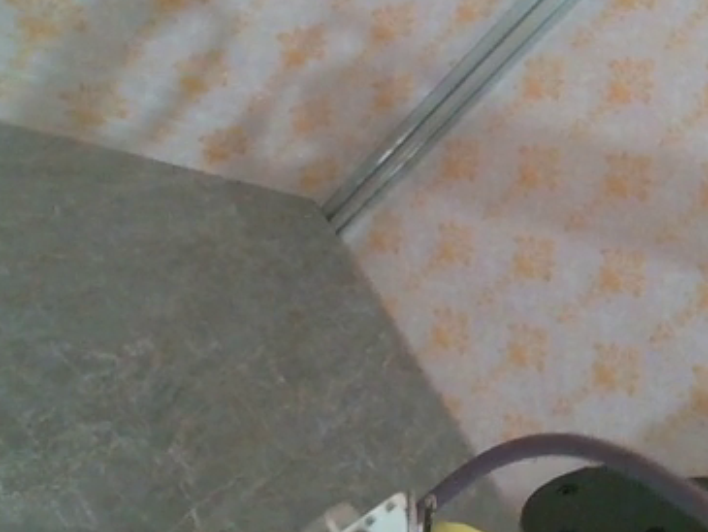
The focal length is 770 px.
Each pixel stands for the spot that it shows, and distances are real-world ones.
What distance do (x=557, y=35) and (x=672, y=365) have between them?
1.176 feet

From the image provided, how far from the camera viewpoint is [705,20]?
2.305ft

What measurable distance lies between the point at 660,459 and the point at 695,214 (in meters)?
0.231

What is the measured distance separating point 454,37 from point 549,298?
0.286m

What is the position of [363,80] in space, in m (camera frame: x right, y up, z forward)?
(0.011, 0.187, 0.781)

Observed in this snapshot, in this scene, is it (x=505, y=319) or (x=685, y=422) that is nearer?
(x=685, y=422)

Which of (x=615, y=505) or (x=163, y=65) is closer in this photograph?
(x=615, y=505)

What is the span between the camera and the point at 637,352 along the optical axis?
71.2 centimetres

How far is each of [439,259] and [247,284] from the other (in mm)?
257

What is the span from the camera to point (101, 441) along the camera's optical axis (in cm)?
45.9

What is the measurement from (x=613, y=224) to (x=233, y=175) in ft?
1.271

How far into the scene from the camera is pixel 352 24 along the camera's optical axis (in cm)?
71.2

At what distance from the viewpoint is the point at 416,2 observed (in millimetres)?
726

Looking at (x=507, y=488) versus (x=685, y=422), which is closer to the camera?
(x=685, y=422)

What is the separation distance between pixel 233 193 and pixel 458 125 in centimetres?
26.2

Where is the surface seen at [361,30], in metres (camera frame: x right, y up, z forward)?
(0.008, 0.220, 0.721)

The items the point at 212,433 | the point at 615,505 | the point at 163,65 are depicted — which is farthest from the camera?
the point at 163,65

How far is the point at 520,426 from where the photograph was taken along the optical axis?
77.6cm

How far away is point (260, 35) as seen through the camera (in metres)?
0.670

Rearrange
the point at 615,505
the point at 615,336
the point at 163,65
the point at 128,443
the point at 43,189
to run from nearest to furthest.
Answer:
1. the point at 615,505
2. the point at 128,443
3. the point at 43,189
4. the point at 163,65
5. the point at 615,336

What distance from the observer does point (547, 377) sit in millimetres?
763

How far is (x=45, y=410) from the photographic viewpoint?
0.448 meters

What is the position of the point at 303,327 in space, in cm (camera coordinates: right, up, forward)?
(-4.5, -5.6, 69.8)
